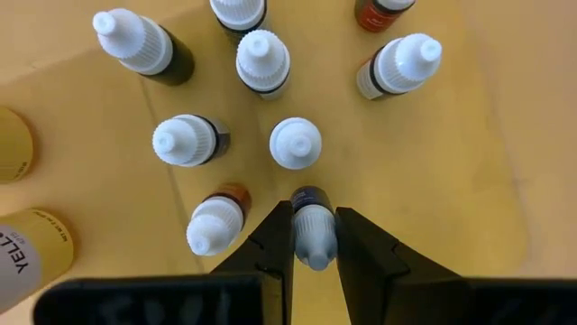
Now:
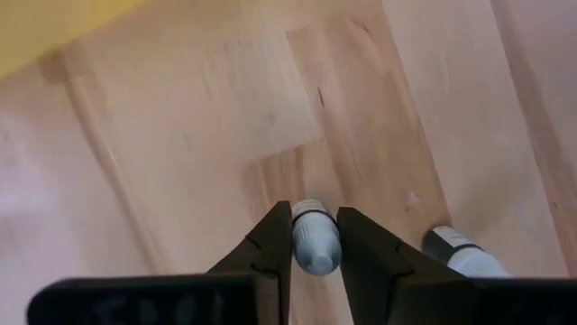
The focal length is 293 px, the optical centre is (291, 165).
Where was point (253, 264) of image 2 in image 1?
on the gripper
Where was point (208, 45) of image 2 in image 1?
out of view
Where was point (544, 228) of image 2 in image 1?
out of view
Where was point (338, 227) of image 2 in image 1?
on the gripper
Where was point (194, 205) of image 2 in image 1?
out of view
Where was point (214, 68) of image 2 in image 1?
out of view
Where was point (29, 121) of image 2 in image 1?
out of view
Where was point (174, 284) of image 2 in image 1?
on the gripper
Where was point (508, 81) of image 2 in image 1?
out of view
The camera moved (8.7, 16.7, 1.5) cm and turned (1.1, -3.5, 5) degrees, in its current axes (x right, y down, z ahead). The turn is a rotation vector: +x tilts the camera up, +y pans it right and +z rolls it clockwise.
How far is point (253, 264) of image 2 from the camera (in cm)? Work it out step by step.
Same point in image 1: it moves with the camera, so can't triangulate
Estimated depth ~ 6.1 cm
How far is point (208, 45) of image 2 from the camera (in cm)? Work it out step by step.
Same point in image 1: out of view, so can't triangulate
Estimated depth ~ 12.9 cm
